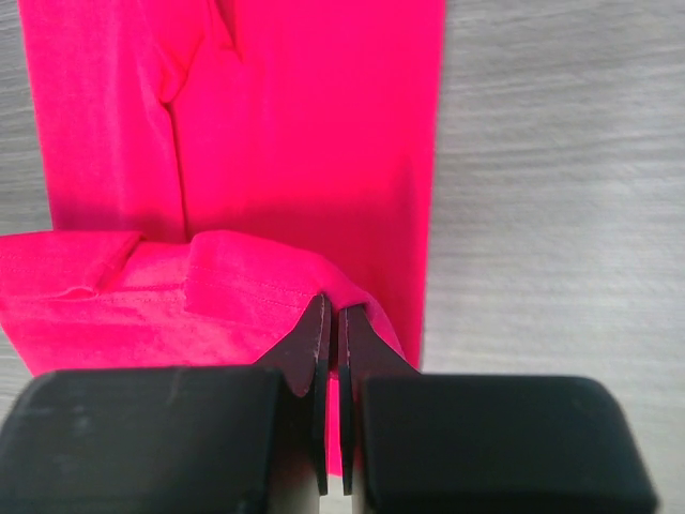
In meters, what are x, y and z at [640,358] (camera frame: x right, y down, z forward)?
(0.138, 0.047, 0.193)

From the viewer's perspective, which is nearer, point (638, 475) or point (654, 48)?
point (638, 475)

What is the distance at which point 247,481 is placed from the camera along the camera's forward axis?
0.03m

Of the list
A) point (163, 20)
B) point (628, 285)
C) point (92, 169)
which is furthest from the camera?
point (92, 169)

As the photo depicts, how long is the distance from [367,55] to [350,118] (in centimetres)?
3.0

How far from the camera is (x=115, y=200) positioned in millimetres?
251

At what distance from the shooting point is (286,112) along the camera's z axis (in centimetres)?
21.5

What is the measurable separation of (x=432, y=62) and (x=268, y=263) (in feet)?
0.39

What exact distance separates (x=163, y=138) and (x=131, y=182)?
34 mm

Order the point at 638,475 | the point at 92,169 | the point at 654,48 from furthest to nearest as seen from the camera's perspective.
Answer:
the point at 92,169 → the point at 654,48 → the point at 638,475

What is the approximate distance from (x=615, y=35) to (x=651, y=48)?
0.57 inches

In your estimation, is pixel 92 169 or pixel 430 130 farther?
pixel 92 169

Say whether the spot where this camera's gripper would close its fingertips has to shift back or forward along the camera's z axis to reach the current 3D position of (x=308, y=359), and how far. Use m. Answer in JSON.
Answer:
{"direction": "back", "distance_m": 0.061}

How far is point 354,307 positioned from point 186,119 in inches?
6.51

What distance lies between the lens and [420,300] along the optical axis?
21.4cm

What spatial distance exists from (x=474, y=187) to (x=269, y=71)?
11.8 cm

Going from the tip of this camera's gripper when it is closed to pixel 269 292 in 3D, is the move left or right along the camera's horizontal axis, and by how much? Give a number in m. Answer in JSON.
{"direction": "left", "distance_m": 0.026}

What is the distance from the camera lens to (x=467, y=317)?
0.21 m

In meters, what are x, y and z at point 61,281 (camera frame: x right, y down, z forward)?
(-0.135, 0.012, 0.198)

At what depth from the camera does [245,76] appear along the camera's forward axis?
21.7cm

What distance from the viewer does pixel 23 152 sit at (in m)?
0.27

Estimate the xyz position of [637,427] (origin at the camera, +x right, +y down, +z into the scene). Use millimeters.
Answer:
(141, 83, 200)

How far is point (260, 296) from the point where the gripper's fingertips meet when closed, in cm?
3.4

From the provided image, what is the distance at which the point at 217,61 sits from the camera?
0.22 metres

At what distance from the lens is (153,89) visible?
230mm

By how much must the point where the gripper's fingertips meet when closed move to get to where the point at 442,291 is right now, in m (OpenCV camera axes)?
(0.053, 0.000, 0.064)

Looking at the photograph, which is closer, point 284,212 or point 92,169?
point 284,212
